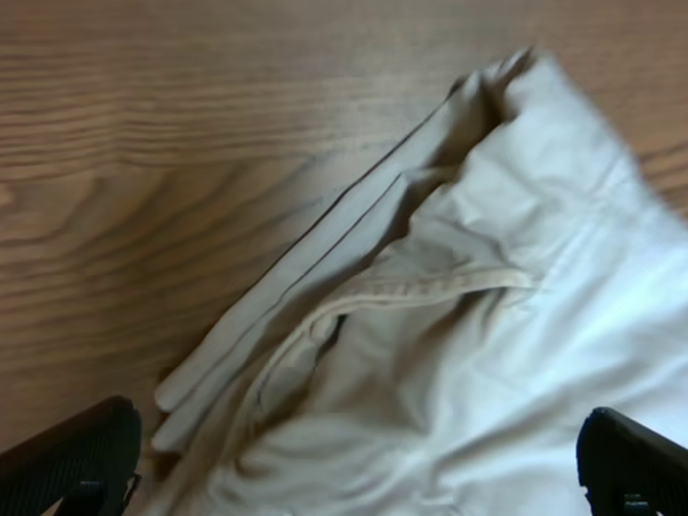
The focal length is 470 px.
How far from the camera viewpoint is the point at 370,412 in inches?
8.19

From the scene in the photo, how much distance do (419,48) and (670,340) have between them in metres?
0.186

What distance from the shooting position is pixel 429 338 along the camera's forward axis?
0.211m

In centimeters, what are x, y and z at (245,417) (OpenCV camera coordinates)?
(-4.5, 7.4, 21.7)

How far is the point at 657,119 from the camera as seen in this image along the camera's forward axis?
0.228 m

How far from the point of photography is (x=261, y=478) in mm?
203

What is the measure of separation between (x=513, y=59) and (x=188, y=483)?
0.827 ft

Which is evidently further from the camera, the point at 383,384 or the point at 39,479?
the point at 383,384

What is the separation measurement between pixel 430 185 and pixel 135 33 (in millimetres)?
146

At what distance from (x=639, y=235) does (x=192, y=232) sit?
21.1cm

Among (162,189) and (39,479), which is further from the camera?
(162,189)

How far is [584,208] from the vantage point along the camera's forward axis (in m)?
0.212

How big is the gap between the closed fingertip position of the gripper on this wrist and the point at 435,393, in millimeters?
117

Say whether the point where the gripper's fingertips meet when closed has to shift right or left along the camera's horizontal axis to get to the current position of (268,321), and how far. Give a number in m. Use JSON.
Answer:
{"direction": "left", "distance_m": 0.039}

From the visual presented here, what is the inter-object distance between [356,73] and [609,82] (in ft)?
0.415

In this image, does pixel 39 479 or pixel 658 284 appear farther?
pixel 658 284

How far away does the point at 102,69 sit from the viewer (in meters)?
0.203

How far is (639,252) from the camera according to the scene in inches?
8.49

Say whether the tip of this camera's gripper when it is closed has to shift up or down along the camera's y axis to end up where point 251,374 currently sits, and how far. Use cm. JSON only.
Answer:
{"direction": "down", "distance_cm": 2.2}

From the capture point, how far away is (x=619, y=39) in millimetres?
221

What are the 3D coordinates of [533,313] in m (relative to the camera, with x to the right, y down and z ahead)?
(0.088, 0.026, 0.211)

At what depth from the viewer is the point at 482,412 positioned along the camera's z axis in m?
0.210

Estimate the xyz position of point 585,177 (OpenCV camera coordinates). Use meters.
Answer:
(0.112, -0.038, 0.211)

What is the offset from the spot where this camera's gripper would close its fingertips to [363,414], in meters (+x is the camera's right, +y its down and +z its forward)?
(0.006, 0.036, 0.113)

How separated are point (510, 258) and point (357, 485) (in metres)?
0.124
